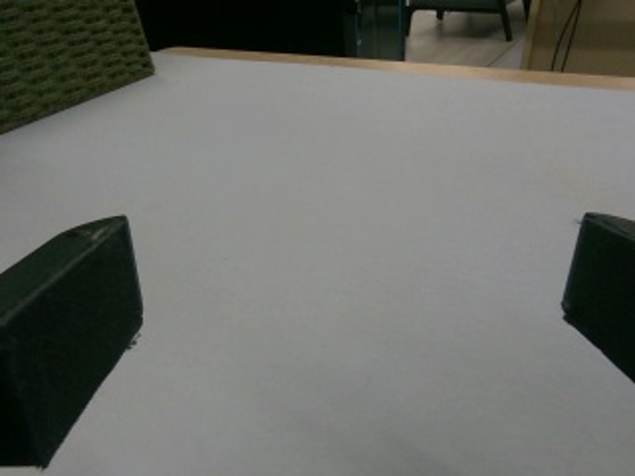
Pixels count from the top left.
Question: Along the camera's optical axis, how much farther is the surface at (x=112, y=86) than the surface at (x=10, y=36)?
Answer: approximately 8.8 centimeters

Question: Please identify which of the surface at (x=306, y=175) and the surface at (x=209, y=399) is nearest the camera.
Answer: the surface at (x=209, y=399)

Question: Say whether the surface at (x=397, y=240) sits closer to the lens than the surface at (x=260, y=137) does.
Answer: yep

